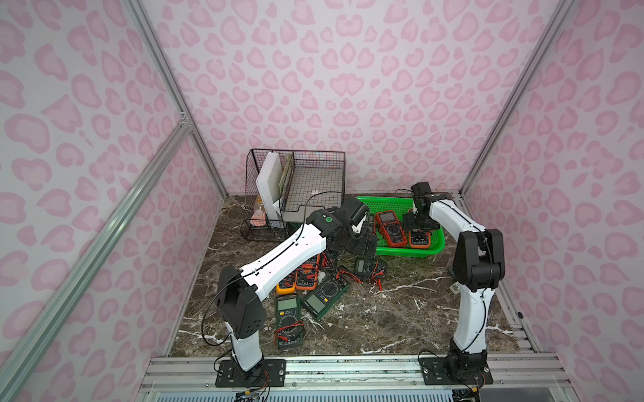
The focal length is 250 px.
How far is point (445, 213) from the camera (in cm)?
68.5
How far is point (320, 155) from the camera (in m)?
1.065
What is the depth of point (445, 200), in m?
0.742
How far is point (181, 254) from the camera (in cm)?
93.7
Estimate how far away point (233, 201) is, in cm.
120.9
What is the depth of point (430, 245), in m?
0.962
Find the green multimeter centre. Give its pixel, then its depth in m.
(328, 291), 0.887 m
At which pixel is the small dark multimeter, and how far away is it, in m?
(373, 268), 0.920 m
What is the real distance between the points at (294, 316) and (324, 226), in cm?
43.1
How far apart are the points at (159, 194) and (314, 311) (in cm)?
64.3
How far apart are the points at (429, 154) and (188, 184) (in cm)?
101.9
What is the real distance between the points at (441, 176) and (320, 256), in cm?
70.5
